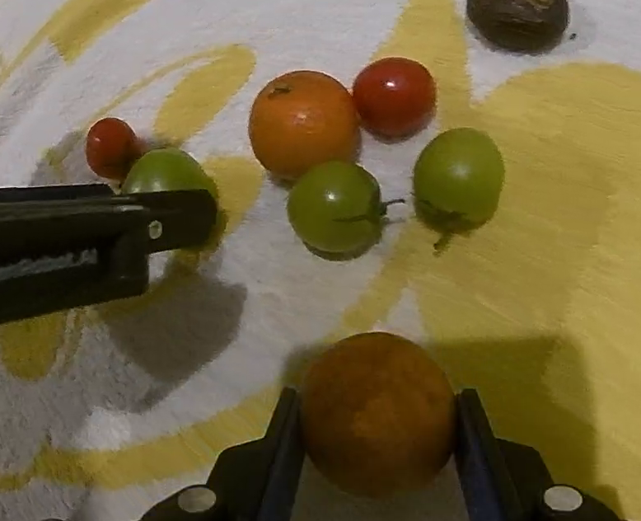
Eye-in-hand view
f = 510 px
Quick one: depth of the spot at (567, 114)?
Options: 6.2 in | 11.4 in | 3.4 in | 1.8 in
6.2 in
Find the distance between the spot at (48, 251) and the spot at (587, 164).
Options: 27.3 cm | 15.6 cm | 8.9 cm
15.6 cm
